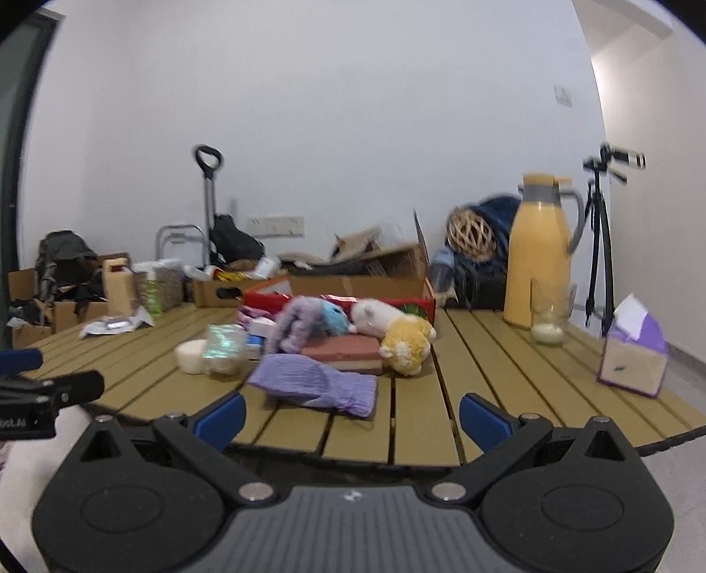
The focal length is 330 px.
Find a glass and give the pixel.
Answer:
(550, 315)

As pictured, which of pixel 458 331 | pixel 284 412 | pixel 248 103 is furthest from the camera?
pixel 248 103

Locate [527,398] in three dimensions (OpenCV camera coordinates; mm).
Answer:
(196, 89, 328)

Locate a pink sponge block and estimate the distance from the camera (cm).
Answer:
[344, 350], 40.1 cm

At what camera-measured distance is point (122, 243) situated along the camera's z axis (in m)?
1.385

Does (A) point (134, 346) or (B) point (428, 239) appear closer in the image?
(A) point (134, 346)

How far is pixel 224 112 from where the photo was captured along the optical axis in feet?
3.872

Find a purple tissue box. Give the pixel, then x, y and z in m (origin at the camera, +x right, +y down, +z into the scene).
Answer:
(633, 359), at (0.349, 0.050, 0.298)

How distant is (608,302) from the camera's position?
0.844m

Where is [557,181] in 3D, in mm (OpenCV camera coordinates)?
(394, -268, 508)

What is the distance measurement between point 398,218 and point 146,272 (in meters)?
0.921

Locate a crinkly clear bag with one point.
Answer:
[222,346]

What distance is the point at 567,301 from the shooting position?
0.454 m

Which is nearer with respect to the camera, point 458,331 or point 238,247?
point 458,331

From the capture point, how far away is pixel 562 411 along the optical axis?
29.2cm

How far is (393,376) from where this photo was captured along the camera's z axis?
1.310 ft

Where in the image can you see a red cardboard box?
(339, 292)

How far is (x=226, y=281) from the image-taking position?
2.431ft

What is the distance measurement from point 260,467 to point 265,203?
122.6 cm

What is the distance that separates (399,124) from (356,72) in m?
0.307

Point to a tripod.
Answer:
(600, 238)

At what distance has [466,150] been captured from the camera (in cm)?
113.1

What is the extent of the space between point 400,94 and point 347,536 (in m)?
1.429
